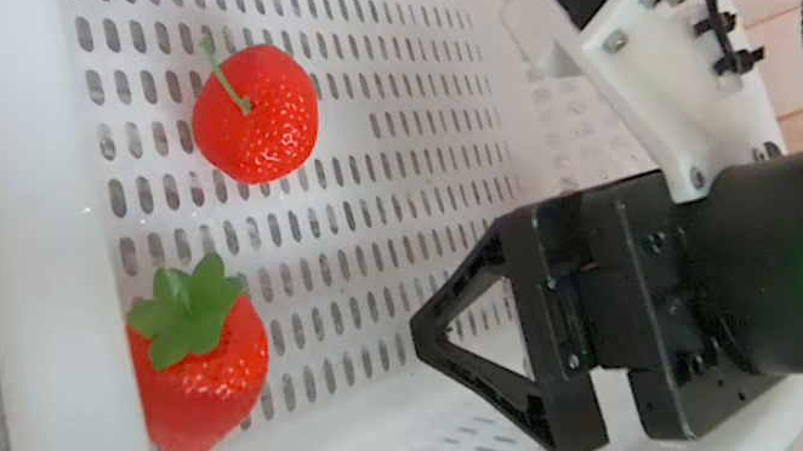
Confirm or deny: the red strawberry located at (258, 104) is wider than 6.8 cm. no
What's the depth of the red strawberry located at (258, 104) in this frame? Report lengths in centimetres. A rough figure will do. 24 cm
